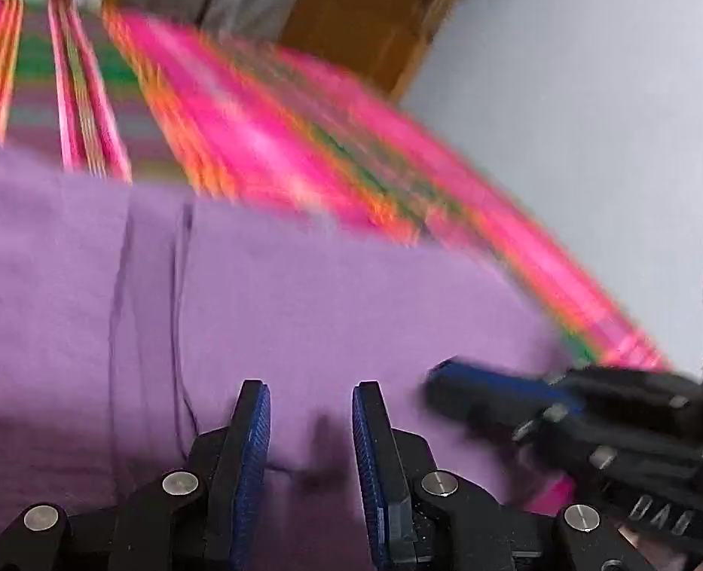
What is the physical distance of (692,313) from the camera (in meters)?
0.81

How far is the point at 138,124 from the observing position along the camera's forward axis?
0.920 feet

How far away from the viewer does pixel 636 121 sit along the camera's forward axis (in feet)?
2.94

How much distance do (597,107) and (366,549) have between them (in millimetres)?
1171

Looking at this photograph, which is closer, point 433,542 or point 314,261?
point 433,542

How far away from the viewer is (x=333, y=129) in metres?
0.46

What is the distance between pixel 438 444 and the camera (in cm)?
17.0

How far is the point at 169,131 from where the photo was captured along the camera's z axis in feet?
0.96

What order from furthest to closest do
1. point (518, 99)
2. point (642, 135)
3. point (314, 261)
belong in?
point (518, 99) > point (642, 135) > point (314, 261)

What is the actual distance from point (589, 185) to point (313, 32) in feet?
4.04

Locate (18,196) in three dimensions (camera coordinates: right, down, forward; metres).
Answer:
(-0.119, -0.032, 0.133)

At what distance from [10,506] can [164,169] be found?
0.22 metres

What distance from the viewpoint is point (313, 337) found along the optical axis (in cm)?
18.5

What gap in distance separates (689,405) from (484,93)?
130.1 cm

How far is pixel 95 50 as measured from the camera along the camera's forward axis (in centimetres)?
36.2

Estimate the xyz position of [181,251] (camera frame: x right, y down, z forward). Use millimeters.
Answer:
(-65, -13, 170)

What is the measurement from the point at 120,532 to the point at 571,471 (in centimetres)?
12.5

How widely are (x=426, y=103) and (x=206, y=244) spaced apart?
4.708 feet

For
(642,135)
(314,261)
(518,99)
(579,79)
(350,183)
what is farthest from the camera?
(518,99)

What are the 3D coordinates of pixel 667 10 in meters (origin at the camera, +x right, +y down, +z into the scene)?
(0.778, -0.644, 0.775)

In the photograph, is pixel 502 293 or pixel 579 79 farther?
pixel 579 79

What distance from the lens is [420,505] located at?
7.9 cm

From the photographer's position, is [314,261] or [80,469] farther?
[314,261]
